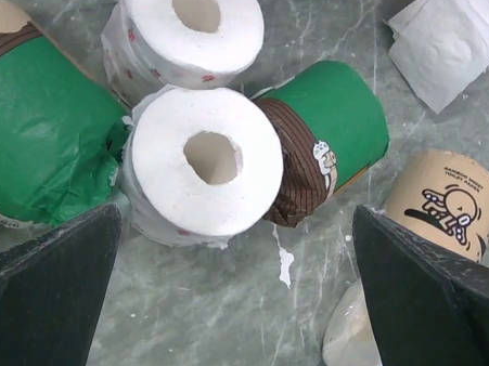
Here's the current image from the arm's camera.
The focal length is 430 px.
- Suppose the green roll at (325, 115) is to be moved into the green-wrapped roll at (0, 105)'s column of the photo. Is the needed shift toward the right?
= no
- If a cover slid in from the right edge of the image, would the tan-wrapped roll at (446, 197) be hidden after or before the green-wrapped roll at (0, 105)?
= before
- If I crop a thin strip at a time from the right side, which of the tan-wrapped roll at (446, 197) or the green roll at (325, 115) stays in the picture longer?
= the green roll
- After a quarter turn clockwise of the image, which of the green-wrapped roll at (0, 105) or the tan-wrapped roll at (446, 197) lies closer to the right edge?
= the green-wrapped roll
- With scissors working up from the picture's bottom, which of the green roll at (325, 115) or the tan-wrapped roll at (446, 197) do they reach first?
= the tan-wrapped roll
